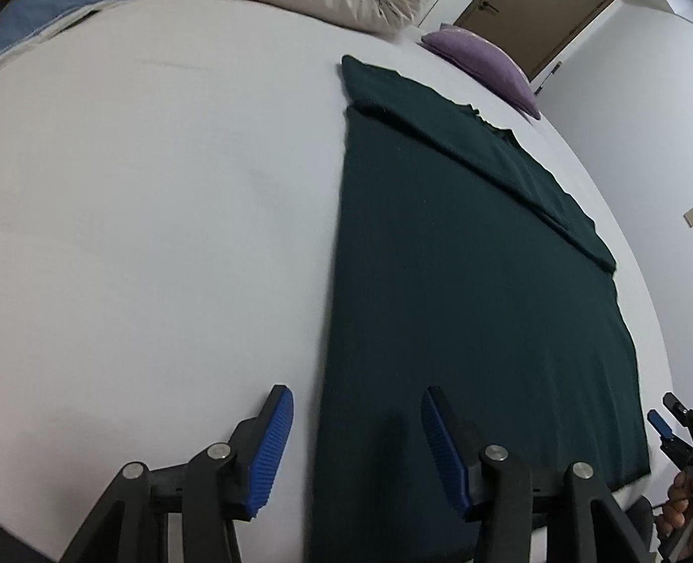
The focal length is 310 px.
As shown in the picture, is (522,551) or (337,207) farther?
(337,207)

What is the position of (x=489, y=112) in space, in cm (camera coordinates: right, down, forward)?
(29.1, -36.0, 52.9)

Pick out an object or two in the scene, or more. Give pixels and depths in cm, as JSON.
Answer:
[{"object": "white bed", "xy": [128, 215], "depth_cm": 13.7}, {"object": "dark green sweater", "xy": [456, 291], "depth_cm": 18.7}]

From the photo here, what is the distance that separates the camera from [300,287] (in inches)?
6.22

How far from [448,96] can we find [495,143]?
17.2cm

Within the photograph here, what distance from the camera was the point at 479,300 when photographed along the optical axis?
193 millimetres

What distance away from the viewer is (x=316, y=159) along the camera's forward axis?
8.50 inches

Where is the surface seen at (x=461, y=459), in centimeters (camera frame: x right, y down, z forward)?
(3.1, 4.7, 6.9)

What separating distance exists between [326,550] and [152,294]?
137 millimetres

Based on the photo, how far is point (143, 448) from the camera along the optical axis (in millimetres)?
90

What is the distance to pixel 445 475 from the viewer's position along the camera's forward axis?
0.075 meters

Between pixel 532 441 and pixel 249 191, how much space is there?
0.787 feet

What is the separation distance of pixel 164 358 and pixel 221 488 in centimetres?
7.3

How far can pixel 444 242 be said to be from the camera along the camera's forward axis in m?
0.208

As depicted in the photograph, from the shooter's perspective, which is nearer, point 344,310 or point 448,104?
point 344,310

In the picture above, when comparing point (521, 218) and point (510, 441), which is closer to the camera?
point (510, 441)

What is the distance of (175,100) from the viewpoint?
197 mm

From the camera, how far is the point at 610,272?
371 mm
